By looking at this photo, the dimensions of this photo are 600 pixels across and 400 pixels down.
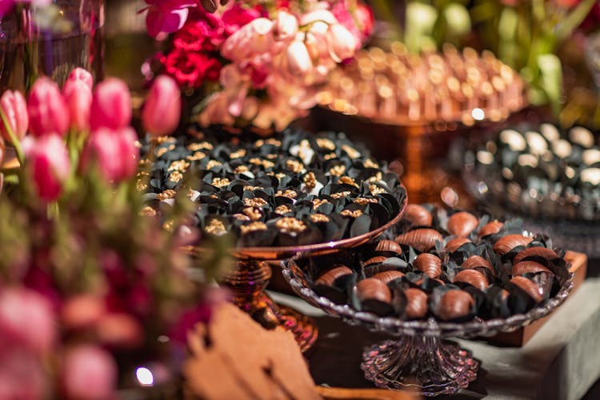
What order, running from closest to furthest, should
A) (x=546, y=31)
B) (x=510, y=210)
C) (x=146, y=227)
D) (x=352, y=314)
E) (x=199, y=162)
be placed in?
(x=146, y=227)
(x=352, y=314)
(x=199, y=162)
(x=510, y=210)
(x=546, y=31)

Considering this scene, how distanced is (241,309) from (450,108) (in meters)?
0.67

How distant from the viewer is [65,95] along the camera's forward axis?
59 centimetres

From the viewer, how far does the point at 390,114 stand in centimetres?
140

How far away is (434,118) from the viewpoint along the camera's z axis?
1381 mm

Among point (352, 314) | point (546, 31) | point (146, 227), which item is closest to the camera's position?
point (146, 227)

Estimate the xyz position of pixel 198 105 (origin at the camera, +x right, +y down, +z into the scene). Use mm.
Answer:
(-140, -130, 1051)

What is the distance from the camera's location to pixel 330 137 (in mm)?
1021

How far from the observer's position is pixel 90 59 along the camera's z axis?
89 centimetres

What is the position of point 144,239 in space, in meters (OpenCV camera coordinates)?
(-0.10, 0.02, 0.47)

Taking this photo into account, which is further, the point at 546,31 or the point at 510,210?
the point at 546,31

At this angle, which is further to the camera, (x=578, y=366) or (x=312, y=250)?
(x=578, y=366)

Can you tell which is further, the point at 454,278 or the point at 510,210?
the point at 510,210

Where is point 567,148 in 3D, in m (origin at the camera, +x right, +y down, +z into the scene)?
(0.46, -0.09, 1.33)

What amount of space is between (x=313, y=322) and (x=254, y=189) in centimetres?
26

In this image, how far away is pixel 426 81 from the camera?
145 cm

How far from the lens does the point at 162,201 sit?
2.54 ft

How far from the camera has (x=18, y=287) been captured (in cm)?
43

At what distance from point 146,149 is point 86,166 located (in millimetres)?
402

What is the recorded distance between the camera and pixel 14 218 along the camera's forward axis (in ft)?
1.57

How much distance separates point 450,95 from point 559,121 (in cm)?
22

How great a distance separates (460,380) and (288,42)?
0.44 meters

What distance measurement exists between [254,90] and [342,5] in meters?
0.16
